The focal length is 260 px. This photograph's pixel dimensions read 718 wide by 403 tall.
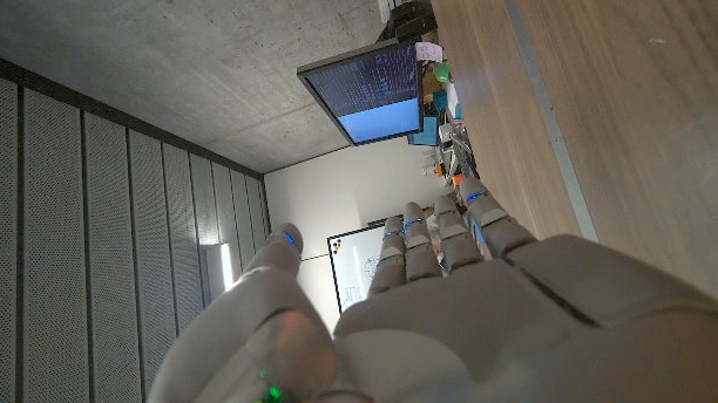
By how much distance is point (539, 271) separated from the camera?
0.063m

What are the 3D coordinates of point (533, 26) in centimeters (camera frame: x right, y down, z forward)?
(14.8, -13.7, 23.2)

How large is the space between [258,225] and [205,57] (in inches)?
54.43

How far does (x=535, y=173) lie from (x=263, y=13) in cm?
122.8

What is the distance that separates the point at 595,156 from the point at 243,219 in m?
2.277

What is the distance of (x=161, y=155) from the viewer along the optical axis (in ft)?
5.204

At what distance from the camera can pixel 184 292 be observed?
1.499 meters

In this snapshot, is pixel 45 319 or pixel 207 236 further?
pixel 207 236

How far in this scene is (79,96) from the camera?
49.03 inches

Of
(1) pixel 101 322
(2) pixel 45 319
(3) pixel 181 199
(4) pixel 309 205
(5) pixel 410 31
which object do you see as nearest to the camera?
(5) pixel 410 31

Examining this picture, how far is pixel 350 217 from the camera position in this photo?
2359 mm

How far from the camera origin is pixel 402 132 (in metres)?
1.358

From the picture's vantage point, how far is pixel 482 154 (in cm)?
43.9

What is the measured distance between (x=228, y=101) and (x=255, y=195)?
3.310 ft

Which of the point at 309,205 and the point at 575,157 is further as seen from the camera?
the point at 309,205

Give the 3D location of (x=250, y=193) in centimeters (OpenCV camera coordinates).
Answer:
(-98.7, -5.9, 234.2)

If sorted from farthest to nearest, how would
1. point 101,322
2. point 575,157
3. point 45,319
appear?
point 101,322, point 45,319, point 575,157

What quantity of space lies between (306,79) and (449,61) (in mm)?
470

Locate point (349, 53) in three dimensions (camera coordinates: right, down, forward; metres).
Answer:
(-0.030, -0.388, 0.764)

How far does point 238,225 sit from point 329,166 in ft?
3.077

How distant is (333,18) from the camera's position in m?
1.211

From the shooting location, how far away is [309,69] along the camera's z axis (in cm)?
78.9

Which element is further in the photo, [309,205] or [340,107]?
[309,205]
